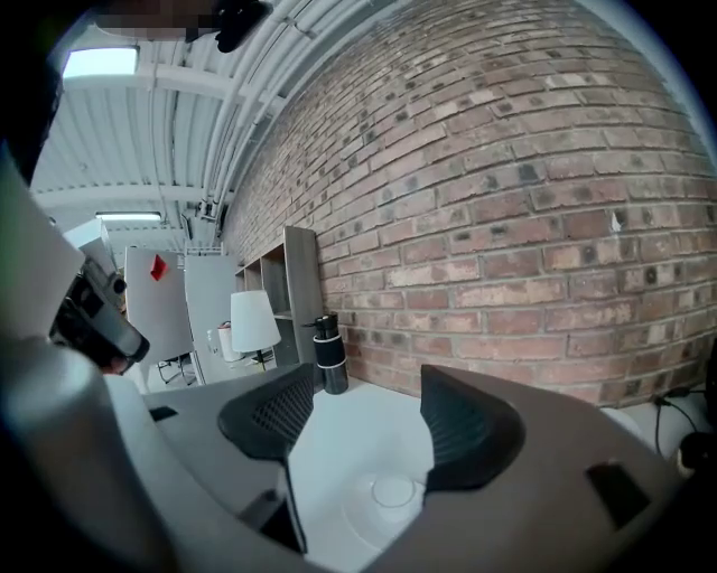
Does the spot at pixel (496, 369) appear deeper in the image than the spot at pixel (437, 424)? Answer yes or no.
yes
between the spot at pixel (475, 379) and the spot at pixel (226, 256) which is further from camera
spot at pixel (226, 256)
Find the distance between the spot at pixel (372, 245) and the camera. (in inches) Digits only.
19
Please tell me the depth of the spot at pixel (220, 319) as seen from the camera. (in inches) Digits only.
50
Tell me the distance from the camera to the spot at pixel (276, 271). (in inches) Digits only.
30
Give the 3D distance separating the spot at pixel (226, 256) and the spot at pixel (496, 369). (in inches) Digits only.
77
For the log: distance between the spot at pixel (220, 319) and the spot at pixel (372, 245), in inches? Digits only.
62
